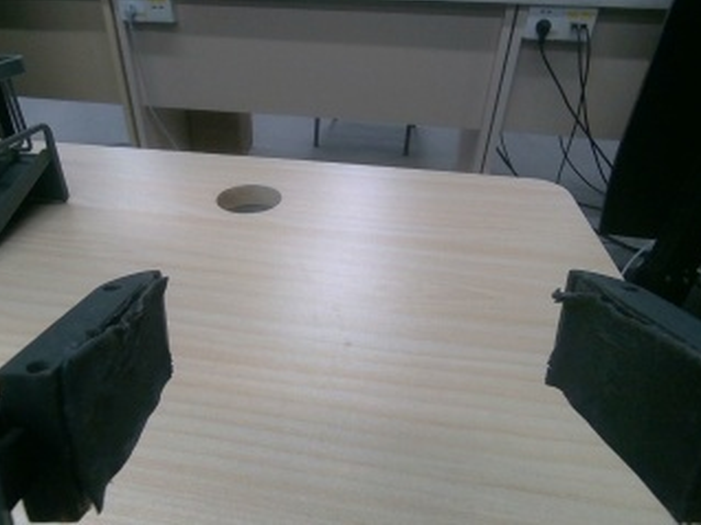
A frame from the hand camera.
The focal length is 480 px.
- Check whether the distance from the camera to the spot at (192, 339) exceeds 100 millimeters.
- yes
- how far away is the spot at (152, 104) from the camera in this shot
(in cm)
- 161.0 centimeters
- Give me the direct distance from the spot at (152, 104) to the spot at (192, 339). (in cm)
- 161.7 centimeters
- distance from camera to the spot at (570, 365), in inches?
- 3.7 inches
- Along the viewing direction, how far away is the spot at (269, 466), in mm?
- 178 millimeters
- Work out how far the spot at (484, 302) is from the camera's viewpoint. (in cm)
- 27.3 centimeters
